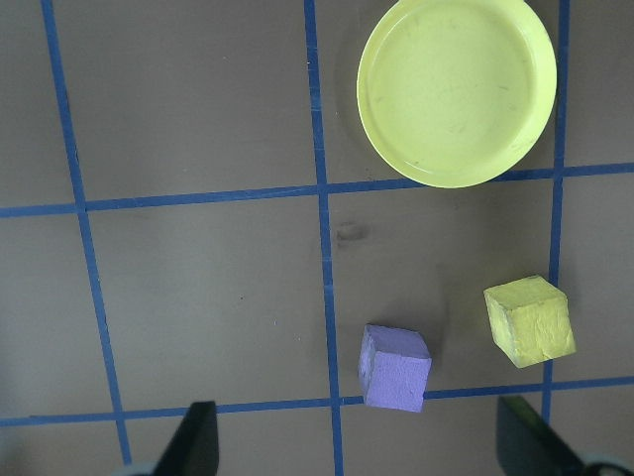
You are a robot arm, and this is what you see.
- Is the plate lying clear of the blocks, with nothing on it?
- Yes, it's empty.
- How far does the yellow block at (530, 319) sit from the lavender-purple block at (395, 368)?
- roughly 13 cm
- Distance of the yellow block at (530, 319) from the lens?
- roughly 43 cm
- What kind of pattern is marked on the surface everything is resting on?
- Blue lines cross the surface to form a grid.
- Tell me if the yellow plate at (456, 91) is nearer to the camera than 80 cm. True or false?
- true
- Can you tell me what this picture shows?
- A robot gripper's view looks down on a greyish-brown surface with blue lines, holding a yellow-green plate, a yellow block and a purple block.
